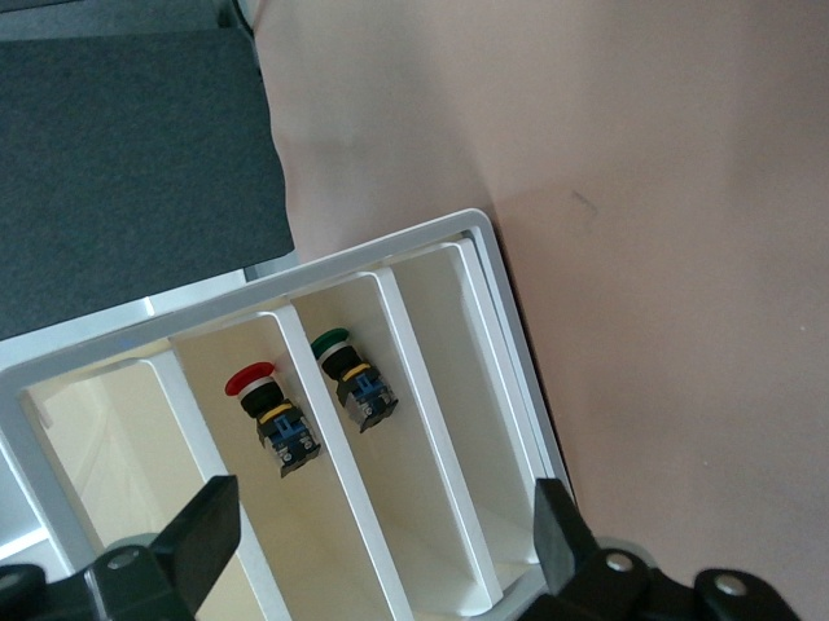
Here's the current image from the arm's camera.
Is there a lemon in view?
No.

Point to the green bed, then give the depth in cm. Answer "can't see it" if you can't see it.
can't see it

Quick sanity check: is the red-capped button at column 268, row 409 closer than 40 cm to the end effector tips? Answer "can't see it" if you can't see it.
Yes.

